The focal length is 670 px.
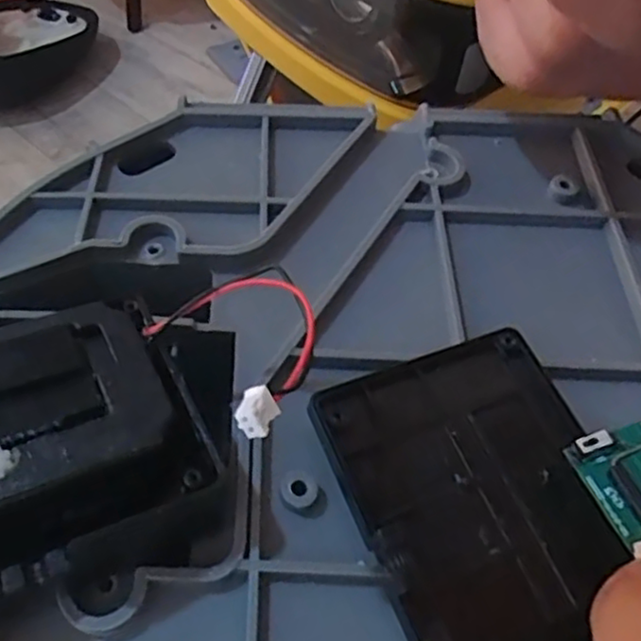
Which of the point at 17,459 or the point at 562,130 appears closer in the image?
the point at 17,459

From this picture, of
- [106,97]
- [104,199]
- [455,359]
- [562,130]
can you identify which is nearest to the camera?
[455,359]

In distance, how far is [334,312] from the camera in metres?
0.175

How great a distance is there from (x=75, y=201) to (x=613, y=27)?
0.467 feet

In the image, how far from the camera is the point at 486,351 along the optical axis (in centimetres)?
16.2

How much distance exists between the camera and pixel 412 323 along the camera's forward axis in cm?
17.6

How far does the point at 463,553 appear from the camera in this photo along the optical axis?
0.141 m

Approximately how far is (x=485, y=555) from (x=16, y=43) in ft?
4.929

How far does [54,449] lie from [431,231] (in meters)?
0.121

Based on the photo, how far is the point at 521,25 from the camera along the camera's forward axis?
183 millimetres

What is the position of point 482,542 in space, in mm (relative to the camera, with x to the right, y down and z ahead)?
(33, 45, 142)

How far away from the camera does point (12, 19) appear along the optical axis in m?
1.323

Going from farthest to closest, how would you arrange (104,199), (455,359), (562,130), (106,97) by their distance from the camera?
(106,97), (562,130), (104,199), (455,359)

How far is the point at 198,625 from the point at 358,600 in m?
0.033

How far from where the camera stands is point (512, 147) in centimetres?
22.0

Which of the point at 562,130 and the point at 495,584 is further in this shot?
the point at 562,130

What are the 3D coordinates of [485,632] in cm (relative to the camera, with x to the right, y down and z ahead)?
(3.1, 5.9, 13.2)

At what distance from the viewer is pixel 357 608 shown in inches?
5.46

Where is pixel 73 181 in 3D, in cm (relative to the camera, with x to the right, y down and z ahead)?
(-7.4, -4.2, 19.1)

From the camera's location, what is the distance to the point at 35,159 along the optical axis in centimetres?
120.4

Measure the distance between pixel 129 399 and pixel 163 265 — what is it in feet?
0.189

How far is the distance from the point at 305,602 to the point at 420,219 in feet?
0.360

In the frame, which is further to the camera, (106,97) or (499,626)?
(106,97)
